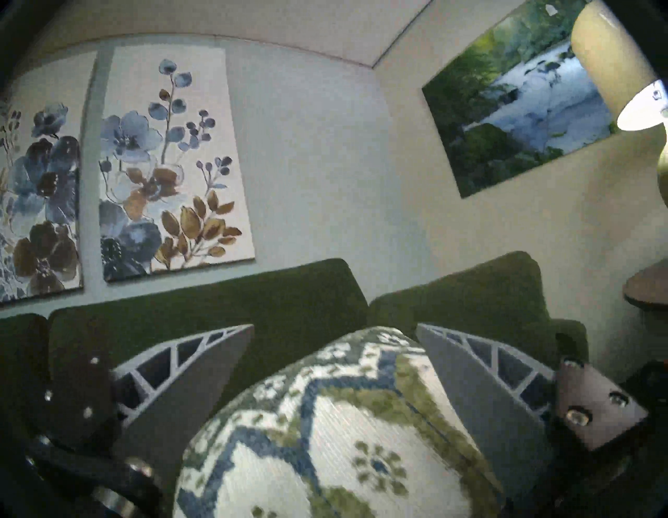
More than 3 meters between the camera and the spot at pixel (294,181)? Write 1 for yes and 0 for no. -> 0
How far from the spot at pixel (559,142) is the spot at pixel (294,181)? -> Just about 131.3 centimeters.
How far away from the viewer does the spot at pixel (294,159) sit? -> Roughly 137.1 centimeters.
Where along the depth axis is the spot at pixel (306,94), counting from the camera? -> Around 149.8 centimeters.
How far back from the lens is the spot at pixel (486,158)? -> Estimated at 131.7 centimeters.
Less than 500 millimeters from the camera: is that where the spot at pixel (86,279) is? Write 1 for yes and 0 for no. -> 0
